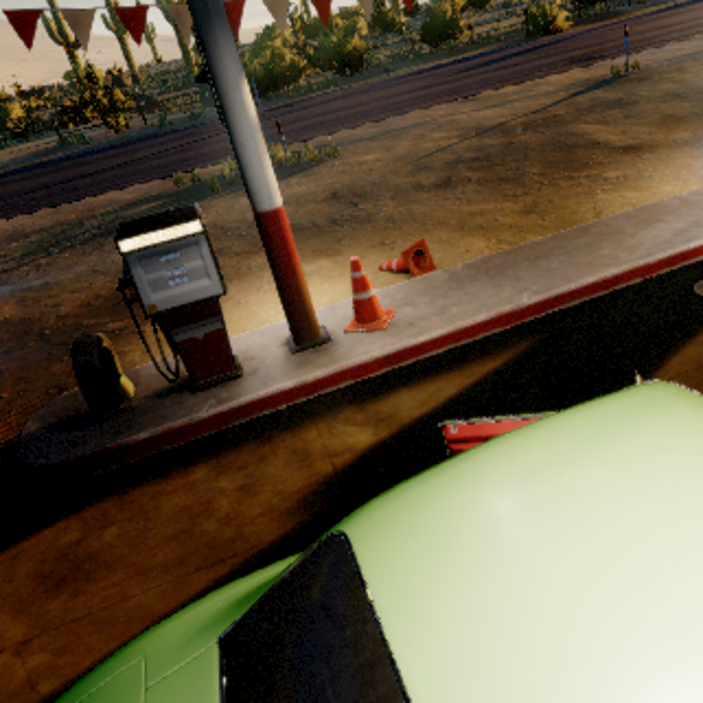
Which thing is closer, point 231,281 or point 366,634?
point 366,634

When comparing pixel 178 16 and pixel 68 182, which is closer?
pixel 178 16

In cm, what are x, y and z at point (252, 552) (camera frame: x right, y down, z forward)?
(-60, 129, 483)

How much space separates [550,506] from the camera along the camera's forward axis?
2274mm

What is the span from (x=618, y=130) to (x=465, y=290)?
6620mm

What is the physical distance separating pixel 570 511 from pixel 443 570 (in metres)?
0.45

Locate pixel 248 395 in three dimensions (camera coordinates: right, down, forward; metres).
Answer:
(-0.84, 0.36, 6.34)

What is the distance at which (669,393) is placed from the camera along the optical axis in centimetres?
274

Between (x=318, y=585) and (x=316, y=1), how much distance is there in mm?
7192

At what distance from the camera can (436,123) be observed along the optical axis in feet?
49.1

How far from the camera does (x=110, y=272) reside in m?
11.1

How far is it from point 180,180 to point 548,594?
14260 millimetres

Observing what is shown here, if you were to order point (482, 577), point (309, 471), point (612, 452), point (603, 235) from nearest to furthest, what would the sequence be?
point (482, 577)
point (612, 452)
point (309, 471)
point (603, 235)

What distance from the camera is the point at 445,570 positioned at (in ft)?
7.26

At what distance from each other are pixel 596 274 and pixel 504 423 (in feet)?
12.1

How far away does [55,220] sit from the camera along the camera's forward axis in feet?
49.0

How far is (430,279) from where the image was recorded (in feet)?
25.2

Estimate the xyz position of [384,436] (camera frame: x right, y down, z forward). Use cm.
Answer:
(29, 65, 558)

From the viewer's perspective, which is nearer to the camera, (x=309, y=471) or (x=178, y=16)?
(x=309, y=471)

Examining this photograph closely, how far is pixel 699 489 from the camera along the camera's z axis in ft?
7.07

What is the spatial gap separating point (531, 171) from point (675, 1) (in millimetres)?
23931

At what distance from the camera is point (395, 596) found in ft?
7.27

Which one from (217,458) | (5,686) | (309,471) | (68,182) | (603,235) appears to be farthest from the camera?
(68,182)
